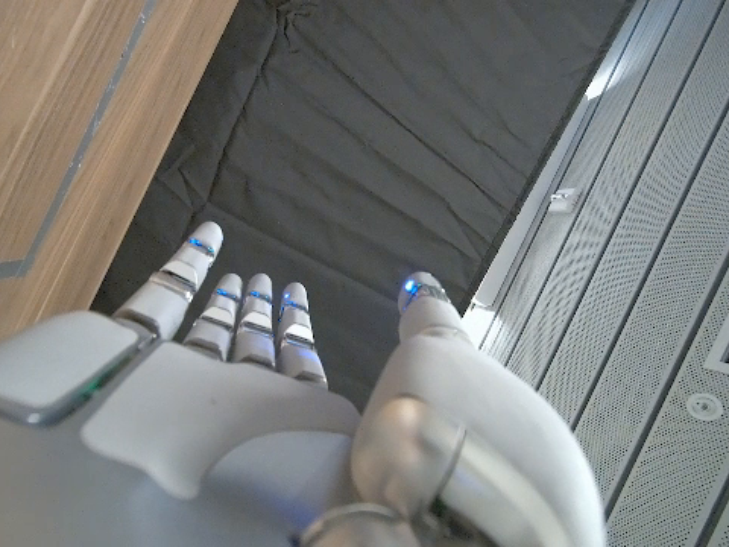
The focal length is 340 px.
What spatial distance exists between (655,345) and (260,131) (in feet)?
4.73

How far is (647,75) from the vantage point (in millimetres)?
1876

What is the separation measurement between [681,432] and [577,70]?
1.02 m

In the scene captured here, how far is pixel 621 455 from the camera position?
4.024 ft

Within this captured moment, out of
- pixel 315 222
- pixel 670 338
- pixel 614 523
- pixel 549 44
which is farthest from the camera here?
pixel 670 338

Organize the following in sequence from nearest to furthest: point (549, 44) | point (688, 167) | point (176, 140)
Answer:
point (176, 140) < point (549, 44) < point (688, 167)

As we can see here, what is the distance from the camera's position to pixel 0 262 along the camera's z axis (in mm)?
271

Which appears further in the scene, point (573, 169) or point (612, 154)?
point (573, 169)

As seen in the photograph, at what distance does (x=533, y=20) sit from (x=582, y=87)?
23.1 centimetres

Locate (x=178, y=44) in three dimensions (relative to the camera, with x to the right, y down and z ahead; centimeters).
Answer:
(-25.5, -28.8, 43.5)

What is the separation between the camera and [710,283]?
1266 mm

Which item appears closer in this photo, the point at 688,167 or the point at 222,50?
the point at 222,50

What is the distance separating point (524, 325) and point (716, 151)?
89.5 centimetres

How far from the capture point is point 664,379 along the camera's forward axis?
1.24 meters

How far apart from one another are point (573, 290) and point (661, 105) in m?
0.87

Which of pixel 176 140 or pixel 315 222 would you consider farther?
pixel 315 222

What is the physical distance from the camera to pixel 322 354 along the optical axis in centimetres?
87.5

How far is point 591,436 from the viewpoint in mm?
1320

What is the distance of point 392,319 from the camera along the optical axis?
947mm

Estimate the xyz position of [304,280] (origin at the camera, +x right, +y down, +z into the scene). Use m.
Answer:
(-0.152, 0.016, 0.814)

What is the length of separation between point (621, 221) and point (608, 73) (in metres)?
0.98

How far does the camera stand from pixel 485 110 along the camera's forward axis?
94.9cm

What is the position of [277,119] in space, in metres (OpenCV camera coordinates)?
(-0.194, -0.310, 0.719)
